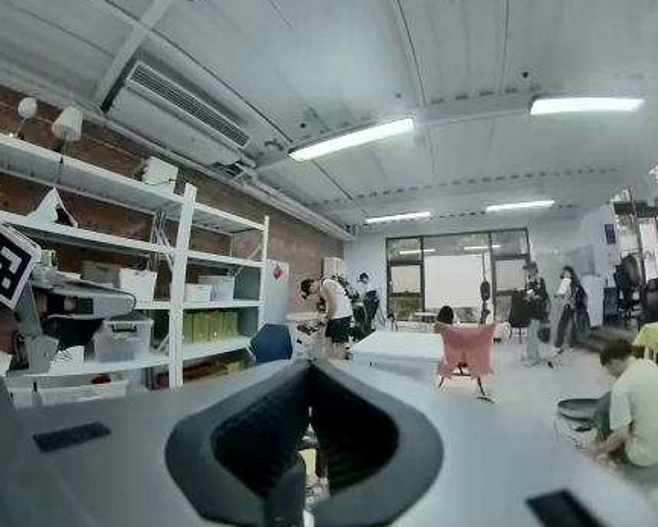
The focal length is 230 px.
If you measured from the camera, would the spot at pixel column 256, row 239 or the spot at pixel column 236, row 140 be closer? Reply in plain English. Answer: For the spot at pixel column 256, row 239 versus the spot at pixel column 236, row 140, closer to the camera is the spot at pixel column 236, row 140.
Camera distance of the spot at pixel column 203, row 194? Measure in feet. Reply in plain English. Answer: The estimated depth of the spot at pixel column 203, row 194 from the camera is 8.1 feet.
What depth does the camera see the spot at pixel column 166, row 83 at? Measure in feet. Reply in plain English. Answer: The distance from the camera to the spot at pixel column 166, row 83 is 3.9 feet.
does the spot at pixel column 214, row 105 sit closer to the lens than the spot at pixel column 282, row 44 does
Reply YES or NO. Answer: NO
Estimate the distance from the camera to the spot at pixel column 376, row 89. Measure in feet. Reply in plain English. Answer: The spot at pixel column 376, row 89 appears at a camera distance of 5.5 feet.
